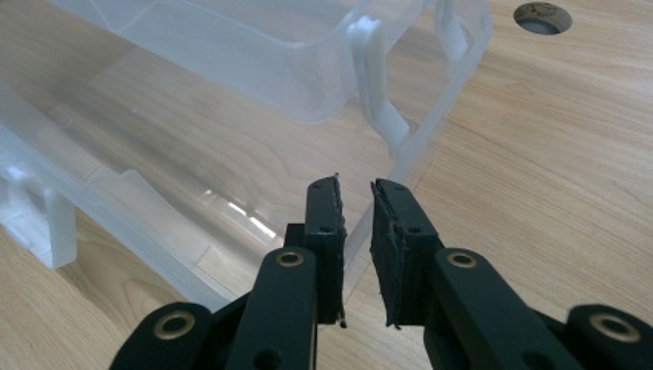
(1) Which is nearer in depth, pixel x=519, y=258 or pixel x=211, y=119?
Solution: pixel x=519, y=258
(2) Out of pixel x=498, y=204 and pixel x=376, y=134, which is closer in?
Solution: pixel x=498, y=204
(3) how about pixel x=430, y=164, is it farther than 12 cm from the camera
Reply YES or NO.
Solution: YES.
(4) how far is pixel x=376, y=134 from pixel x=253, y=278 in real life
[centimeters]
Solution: 13.6
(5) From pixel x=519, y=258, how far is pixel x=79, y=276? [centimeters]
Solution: 27.8
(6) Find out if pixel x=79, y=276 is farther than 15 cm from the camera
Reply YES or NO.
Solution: YES.
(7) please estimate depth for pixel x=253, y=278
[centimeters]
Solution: 20.7
